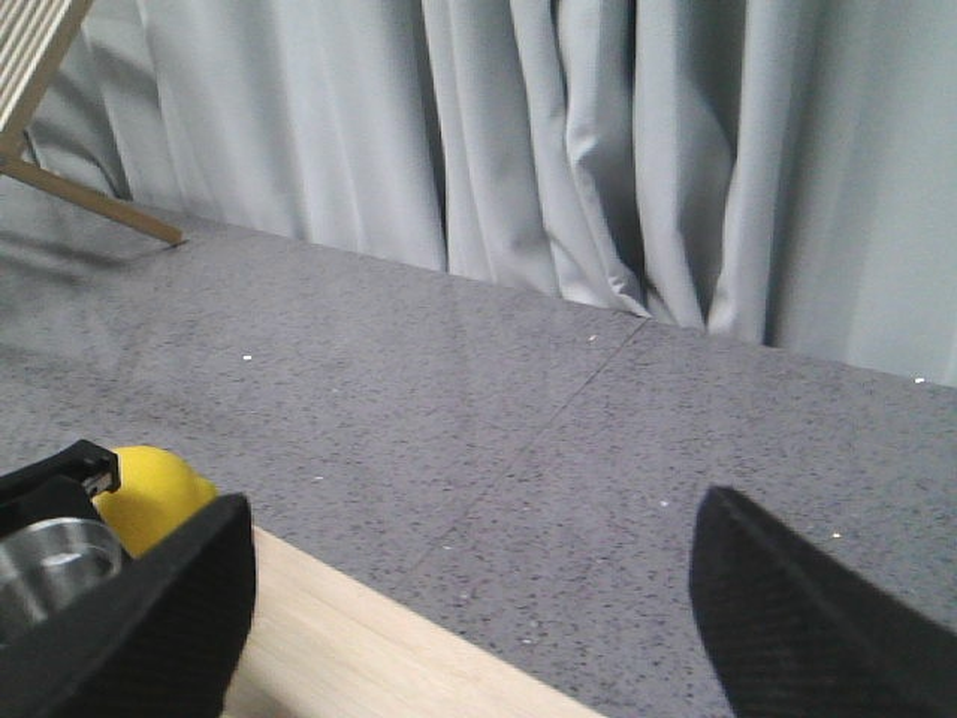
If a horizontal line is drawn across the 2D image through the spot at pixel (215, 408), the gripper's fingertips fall below it.
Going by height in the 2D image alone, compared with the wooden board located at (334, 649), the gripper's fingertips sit higher.
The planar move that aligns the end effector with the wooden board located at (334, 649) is 2.4 inches to the left and 6.3 inches down.
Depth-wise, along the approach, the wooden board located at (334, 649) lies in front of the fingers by 5.9 inches.
